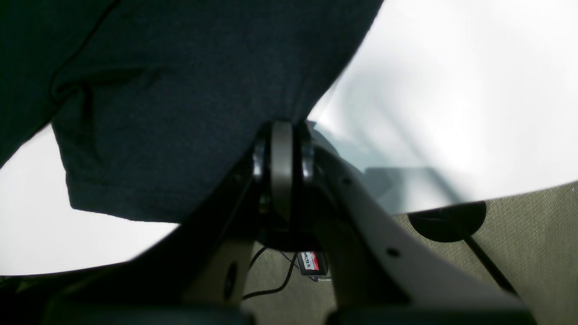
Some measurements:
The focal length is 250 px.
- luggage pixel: not in this picture
- camera range to pixel column 526, row 225: 28.2 in
- estimated depth of pixel column 544, row 256: 28.4 in
